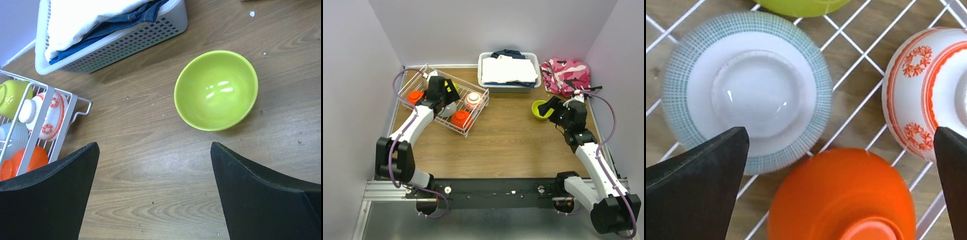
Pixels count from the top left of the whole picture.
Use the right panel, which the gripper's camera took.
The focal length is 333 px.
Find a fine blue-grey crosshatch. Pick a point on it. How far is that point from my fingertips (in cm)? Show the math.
Where the fingertips would meet: pixel (839, 136), depth ≈ 14.9 cm
Fine blue-grey crosshatch: pixel (745, 90), depth ≈ 17.4 cm
Ahead = object depth − fingertip depth = 17.4 − 14.9 = 2.5 cm
Right of the fingertips ≈ -5.1 cm
Down from the fingertips ≈ -2.1 cm
Distance = √(ahead² + right² + down²) = √(2.5² + (-5.1)² + (-2.1)²) = 6.1 cm
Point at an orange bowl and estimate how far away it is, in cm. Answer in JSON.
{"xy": [839, 221], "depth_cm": 19.8}
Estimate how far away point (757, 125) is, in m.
0.179
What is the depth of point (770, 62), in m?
0.176
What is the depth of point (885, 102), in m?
0.257
